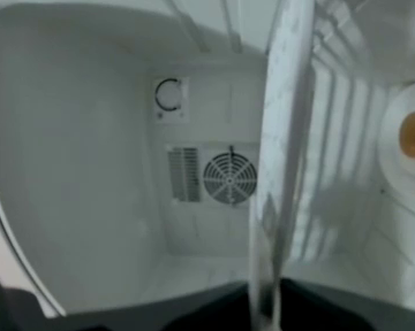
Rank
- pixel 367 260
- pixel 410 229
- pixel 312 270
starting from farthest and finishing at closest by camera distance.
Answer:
pixel 312 270 → pixel 367 260 → pixel 410 229

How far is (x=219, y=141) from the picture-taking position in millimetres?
259

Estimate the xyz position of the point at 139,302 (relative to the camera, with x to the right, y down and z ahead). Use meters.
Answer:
(-0.120, 0.200, 0.228)

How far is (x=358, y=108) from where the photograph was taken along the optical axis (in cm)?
19.6

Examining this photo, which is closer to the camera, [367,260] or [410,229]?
[410,229]

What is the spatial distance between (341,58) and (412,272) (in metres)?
0.293

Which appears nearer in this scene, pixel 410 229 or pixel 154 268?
pixel 410 229

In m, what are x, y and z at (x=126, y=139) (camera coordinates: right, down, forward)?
(-0.109, -0.036, 0.242)

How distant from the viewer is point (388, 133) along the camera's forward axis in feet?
0.540

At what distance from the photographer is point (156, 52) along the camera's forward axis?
21.7 centimetres

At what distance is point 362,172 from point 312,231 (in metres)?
0.141

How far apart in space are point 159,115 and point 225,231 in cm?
21.5

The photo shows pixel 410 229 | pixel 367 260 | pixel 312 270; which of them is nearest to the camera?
pixel 410 229

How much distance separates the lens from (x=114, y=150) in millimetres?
222

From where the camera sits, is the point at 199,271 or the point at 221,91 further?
the point at 199,271

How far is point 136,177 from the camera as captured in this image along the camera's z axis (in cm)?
26.6

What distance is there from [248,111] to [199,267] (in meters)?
0.279

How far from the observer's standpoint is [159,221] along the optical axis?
0.312 meters

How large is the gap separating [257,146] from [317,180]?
0.113 m

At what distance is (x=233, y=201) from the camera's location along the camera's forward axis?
26.6cm

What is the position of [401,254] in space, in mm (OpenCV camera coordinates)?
(251, 113, 115)

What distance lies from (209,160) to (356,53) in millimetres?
234

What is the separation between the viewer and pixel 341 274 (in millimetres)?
210
